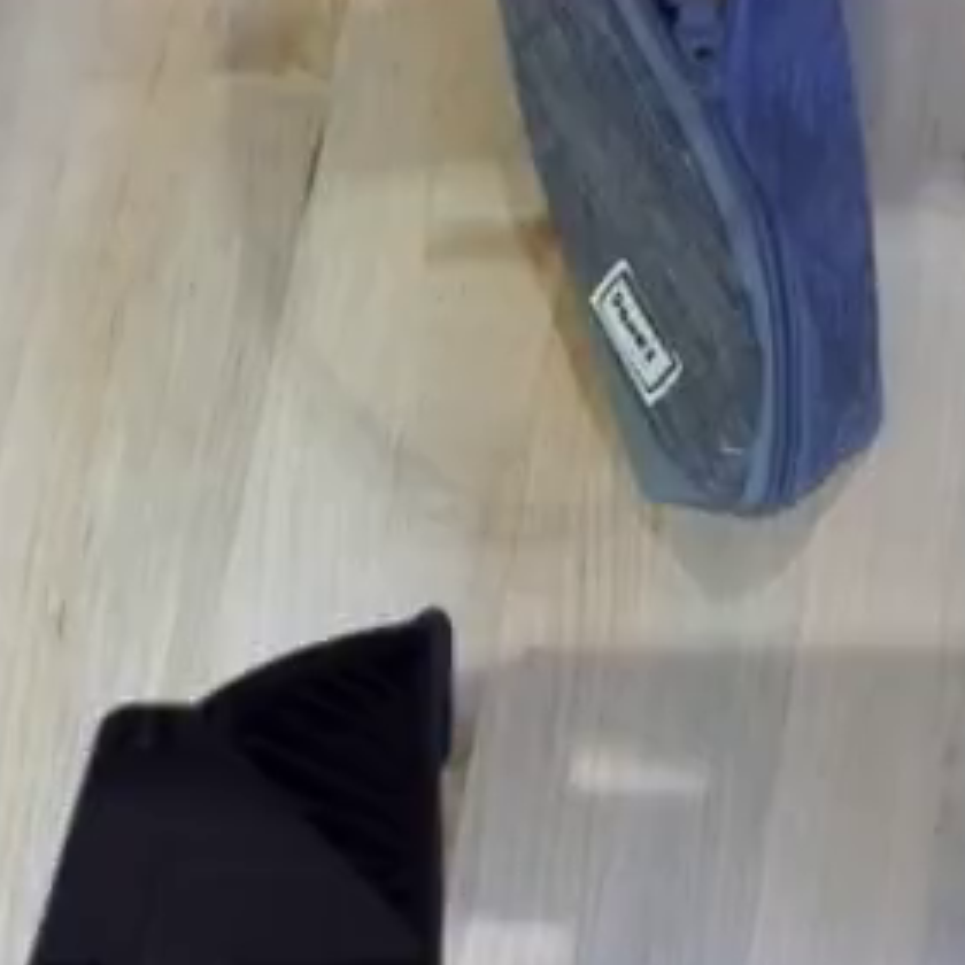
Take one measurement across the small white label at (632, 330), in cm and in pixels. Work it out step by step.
Physical span ≈ 3.8 cm
Edges: (603, 273), (663, 389)
Span in pixels = √((663 - 603)² + (389 - 273)²) = 131 px
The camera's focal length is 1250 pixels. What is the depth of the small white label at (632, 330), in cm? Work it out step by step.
Depth = focal length × physical span / span in pixels = 1250 × 3.8 / 131 = 36.3 cm
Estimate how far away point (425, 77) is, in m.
0.426
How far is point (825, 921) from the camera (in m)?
0.363
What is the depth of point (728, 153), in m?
0.304
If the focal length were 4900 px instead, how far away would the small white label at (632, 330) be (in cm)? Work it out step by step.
Depth = focal length × physical span / span in pixels = 4900 × 3.8 / 131 = 142.1 cm
